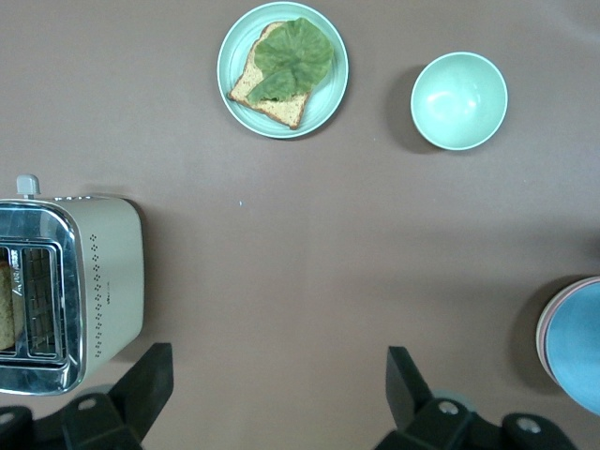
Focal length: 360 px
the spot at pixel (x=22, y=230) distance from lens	433 millimetres
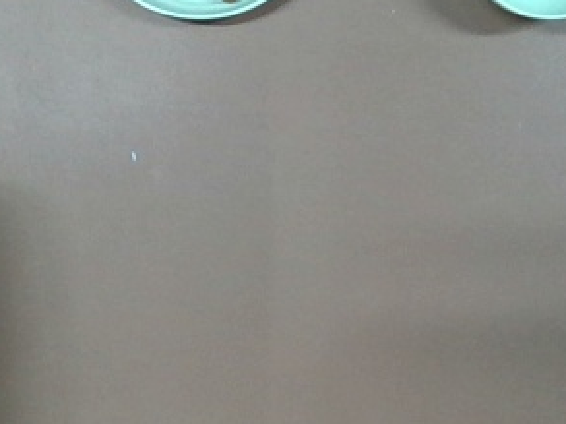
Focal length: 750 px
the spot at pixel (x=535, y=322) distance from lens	621 millimetres
